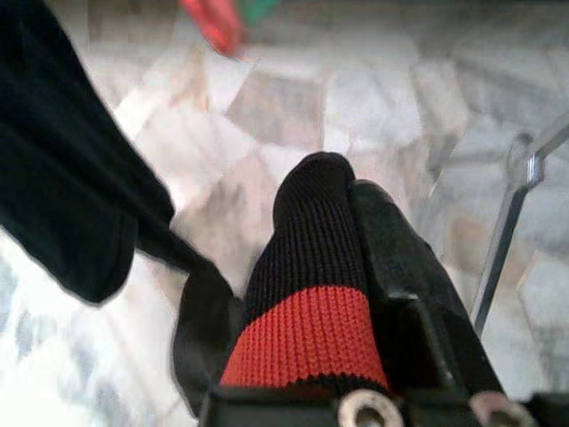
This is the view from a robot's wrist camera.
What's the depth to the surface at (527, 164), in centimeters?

49.8 cm.

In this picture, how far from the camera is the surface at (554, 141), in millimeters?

467 mm.

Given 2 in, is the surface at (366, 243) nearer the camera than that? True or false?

False.

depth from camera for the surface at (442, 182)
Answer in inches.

34.3 in.

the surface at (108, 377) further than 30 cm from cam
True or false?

True.

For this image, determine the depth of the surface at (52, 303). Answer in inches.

30.6 in.

